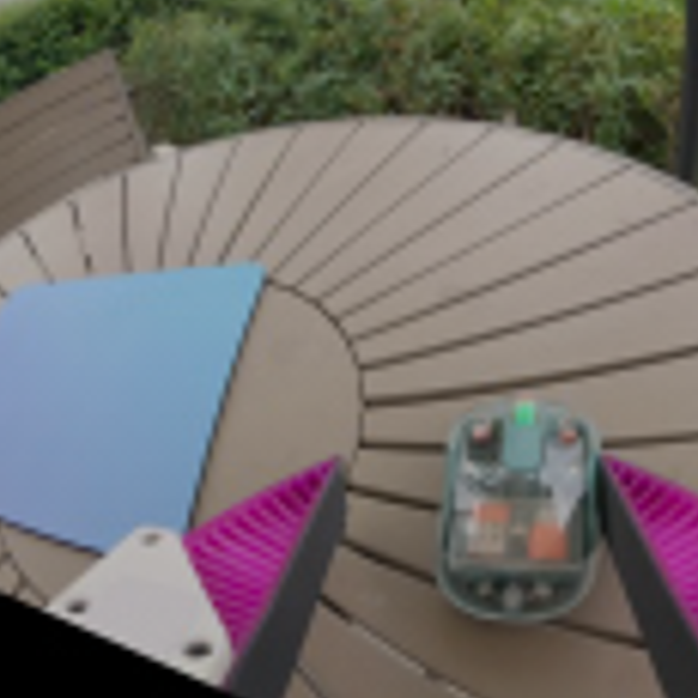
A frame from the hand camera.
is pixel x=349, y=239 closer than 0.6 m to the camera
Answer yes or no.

yes

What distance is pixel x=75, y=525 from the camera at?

0.228 m

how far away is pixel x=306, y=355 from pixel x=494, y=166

0.236 m

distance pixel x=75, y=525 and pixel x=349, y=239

0.258 m

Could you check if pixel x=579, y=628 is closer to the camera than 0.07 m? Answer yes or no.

no

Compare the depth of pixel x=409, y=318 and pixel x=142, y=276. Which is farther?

pixel x=142, y=276

